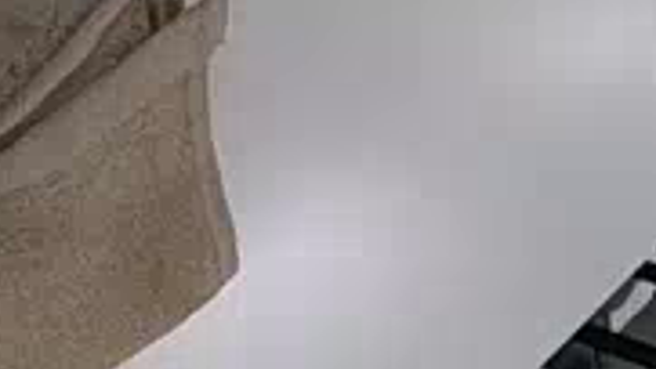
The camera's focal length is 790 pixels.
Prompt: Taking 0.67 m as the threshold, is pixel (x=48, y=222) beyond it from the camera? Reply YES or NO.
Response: NO

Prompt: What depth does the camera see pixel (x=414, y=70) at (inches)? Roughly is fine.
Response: 19 in

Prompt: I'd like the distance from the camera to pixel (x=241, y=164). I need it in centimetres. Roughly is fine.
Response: 41 cm

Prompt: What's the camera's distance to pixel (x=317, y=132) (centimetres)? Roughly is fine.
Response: 44 cm

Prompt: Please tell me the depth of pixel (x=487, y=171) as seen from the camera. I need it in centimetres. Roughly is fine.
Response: 56 cm

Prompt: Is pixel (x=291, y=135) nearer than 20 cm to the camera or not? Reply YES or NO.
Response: NO

